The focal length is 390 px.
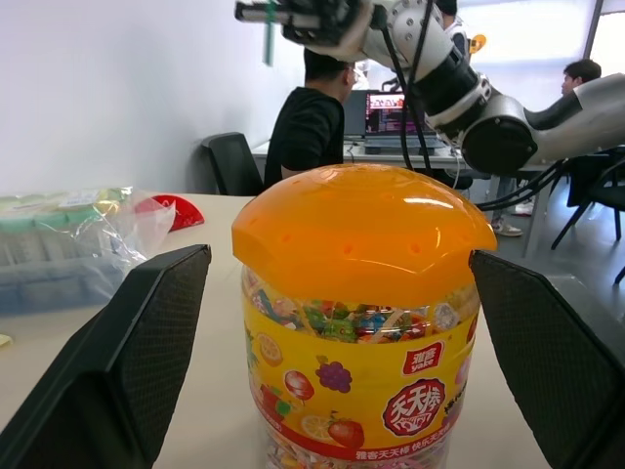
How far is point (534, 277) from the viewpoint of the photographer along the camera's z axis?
0.241 ft

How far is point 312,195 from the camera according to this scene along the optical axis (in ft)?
0.508

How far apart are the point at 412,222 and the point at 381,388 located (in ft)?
0.215

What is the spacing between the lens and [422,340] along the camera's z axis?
0.144 meters

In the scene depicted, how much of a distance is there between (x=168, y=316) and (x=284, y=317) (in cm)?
8.2

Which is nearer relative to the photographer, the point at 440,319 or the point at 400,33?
the point at 440,319

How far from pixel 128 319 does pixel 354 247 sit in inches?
3.26

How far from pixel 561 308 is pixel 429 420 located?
0.119m

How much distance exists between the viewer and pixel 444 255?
0.131m

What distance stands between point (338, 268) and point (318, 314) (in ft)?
0.073

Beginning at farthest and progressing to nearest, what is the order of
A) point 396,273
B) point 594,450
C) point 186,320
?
point 396,273
point 186,320
point 594,450

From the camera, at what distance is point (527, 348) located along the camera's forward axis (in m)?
0.075

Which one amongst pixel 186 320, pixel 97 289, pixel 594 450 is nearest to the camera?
pixel 594 450

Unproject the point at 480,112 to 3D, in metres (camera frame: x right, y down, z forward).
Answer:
(0.163, -0.118, 0.370)

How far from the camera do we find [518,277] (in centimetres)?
7.9

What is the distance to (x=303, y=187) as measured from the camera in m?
0.164

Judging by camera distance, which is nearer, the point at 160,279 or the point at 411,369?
the point at 160,279

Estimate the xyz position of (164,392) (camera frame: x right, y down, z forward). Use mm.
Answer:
(-28, 29, 71)

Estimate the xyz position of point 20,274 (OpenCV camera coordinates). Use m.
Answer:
(-0.297, 0.040, 0.388)

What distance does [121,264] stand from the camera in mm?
414

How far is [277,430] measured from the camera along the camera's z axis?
7.00 inches

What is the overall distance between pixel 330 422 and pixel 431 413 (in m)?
0.043
